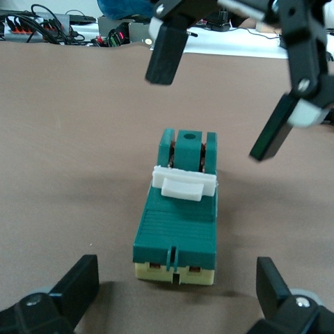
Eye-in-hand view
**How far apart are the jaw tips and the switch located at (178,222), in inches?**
1.4

